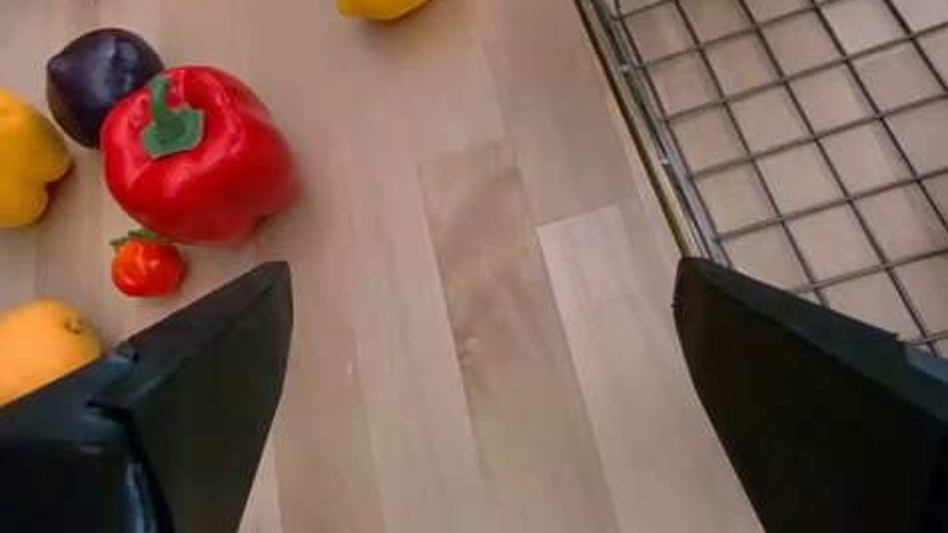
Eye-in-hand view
The red tomato @ 146,258 reaches the red pepper @ 200,166 after moving, by the camera's directions, 4.3 centimeters right, 4.4 centimeters up and 4.8 centimeters back.
With the red pepper as the reference, the orange @ 36,342 lies to the left in the picture.
Vertical direction of the orange @ 36,342 from the red pepper in the frame: down
